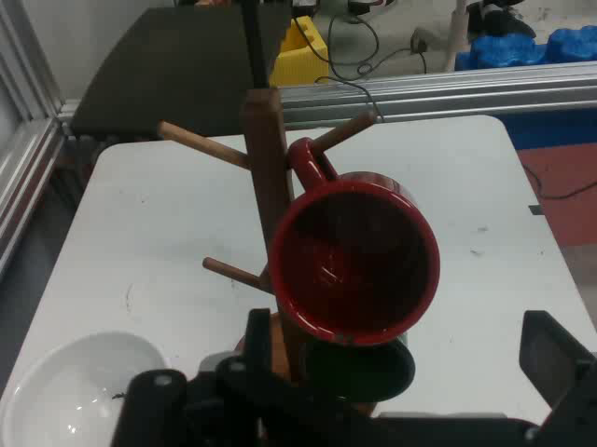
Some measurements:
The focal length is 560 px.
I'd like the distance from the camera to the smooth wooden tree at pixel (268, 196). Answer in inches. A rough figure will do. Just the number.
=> 14
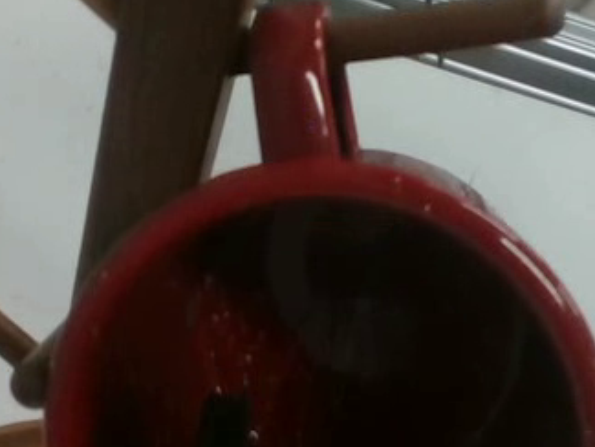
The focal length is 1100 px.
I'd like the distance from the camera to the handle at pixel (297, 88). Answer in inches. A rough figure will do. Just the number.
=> 8
